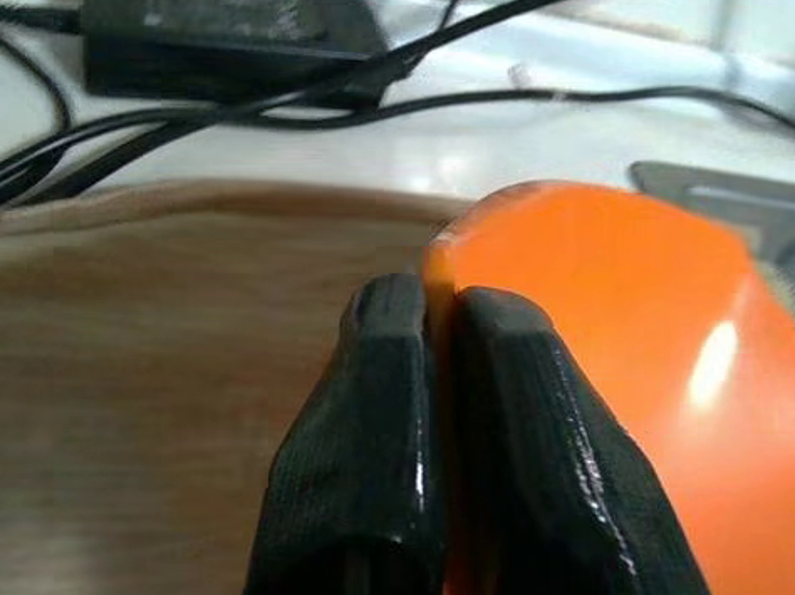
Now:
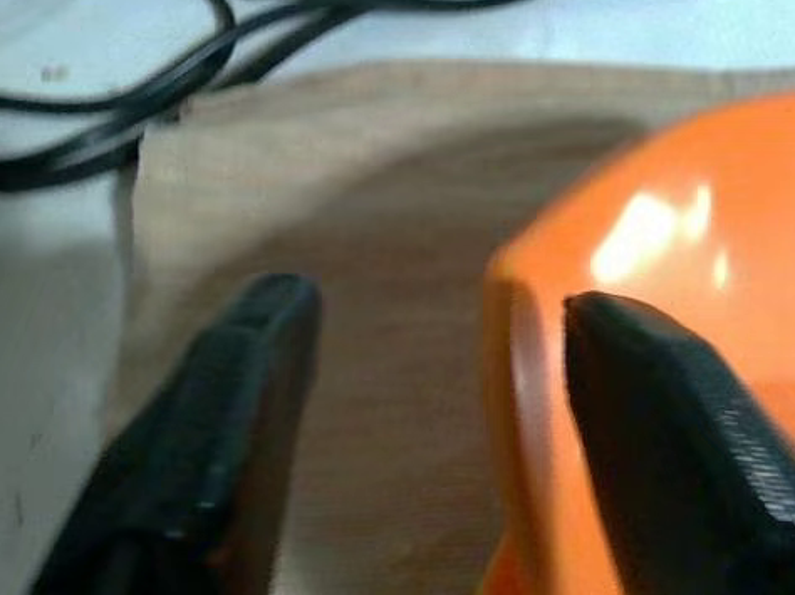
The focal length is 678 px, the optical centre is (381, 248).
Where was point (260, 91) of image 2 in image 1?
[82, 202]
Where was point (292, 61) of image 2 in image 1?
[125, 169]
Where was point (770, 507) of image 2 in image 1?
on the gripper
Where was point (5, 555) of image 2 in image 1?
out of view
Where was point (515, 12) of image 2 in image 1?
[354, 135]
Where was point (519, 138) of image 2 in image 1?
[338, 261]
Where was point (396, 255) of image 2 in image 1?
[198, 378]
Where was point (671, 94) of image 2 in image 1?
hidden
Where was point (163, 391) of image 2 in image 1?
on the gripper
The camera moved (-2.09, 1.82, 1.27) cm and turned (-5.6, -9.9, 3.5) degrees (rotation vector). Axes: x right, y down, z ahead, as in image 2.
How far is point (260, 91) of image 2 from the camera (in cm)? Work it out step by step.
In image 1: (82, 202)
Lens distortion: small
Corrected for the turn = (82, 202) rotated by (5.6, 9.9, -3.5) degrees = (207, 153)
Shift in y = 153 − 91 = 62 px
Pixels from centre = 153 − 248 = -95 px
Depth = (focal length × move down − pixels from centre × move ahead) ÷ shift = (678 × 1.82 − (-95) × 1.27) ÷ 62 = (1233.96 − (-120.65)) ÷ 62 = 1354.61 ÷ 62 = 21.8 cm
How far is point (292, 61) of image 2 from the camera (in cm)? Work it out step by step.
In image 1: (125, 169)
Lens distortion: small
Corrected for the turn = (125, 169) rotated by (5.6, 9.9, -3.5) degrees = (243, 118)
Shift in y = 118 − 61 = 57 px
Pixels from centre = 118 − 248 = -130 px
Depth = (focal length × move down − pixels from centre × move ahead) ÷ shift = (678 × 1.82 − (-130) × 1.27) ÷ 57 = (1233.96 − (-165.1)) ÷ 57 = 1399.06 ÷ 57 = 24.5 cm
